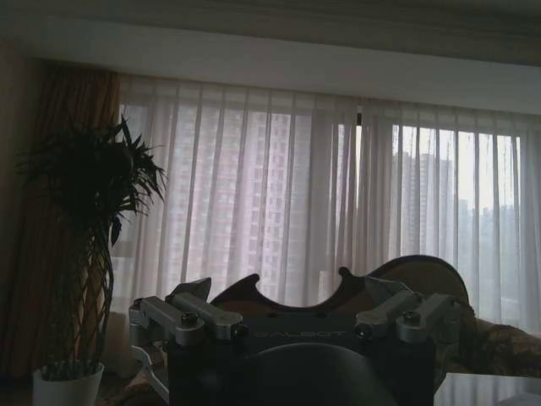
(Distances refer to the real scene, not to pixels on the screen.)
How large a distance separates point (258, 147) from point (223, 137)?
0.956 feet

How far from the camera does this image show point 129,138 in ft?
6.510

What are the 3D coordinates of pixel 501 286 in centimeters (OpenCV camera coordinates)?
(190.4, 66.1, 274.3)

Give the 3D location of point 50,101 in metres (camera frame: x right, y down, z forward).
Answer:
(-1.658, -0.782, 2.465)

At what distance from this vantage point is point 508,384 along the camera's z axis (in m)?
0.760

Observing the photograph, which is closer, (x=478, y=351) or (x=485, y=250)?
(x=478, y=351)

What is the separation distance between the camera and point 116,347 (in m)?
2.505

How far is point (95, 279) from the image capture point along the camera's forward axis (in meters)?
2.015

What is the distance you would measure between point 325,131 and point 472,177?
132.7 centimetres

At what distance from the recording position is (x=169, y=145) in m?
2.667

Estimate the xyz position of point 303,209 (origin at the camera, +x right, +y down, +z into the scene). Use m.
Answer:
(0.247, 0.021, 2.683)

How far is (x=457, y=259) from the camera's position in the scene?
2.739 m

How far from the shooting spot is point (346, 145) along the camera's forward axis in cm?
277.7

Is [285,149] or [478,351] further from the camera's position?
[285,149]

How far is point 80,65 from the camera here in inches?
96.53

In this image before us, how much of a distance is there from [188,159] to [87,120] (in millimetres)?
789

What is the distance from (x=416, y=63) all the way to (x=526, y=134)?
1634 mm

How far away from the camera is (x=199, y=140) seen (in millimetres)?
2679

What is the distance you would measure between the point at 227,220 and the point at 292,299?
0.793 m

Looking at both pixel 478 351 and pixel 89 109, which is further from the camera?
pixel 89 109

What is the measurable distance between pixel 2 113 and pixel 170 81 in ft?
3.797
